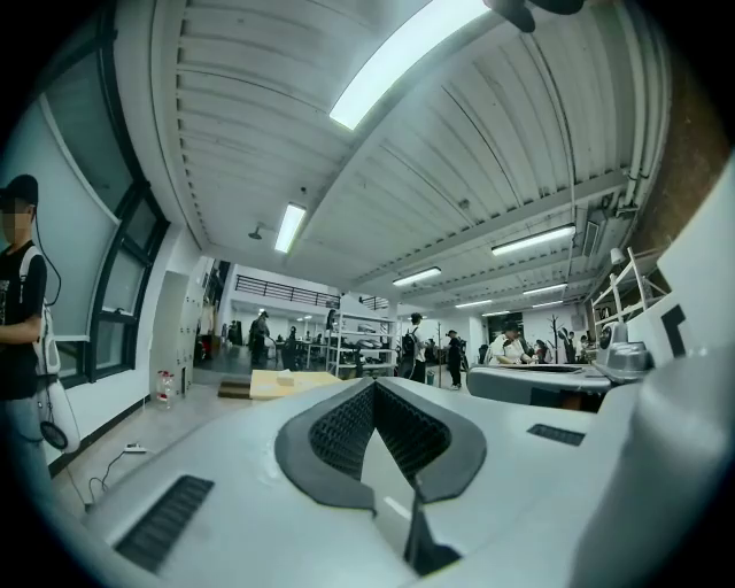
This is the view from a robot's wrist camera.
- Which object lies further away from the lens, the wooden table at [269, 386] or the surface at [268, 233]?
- The farther one is the surface at [268, 233].
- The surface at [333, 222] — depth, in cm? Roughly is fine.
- It's 234cm away.
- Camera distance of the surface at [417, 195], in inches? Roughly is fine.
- Approximately 70in.
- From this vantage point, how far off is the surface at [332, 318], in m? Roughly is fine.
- Approximately 4.22m.
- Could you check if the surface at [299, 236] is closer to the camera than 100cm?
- no
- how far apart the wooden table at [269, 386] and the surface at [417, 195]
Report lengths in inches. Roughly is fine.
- Roughly 97in.
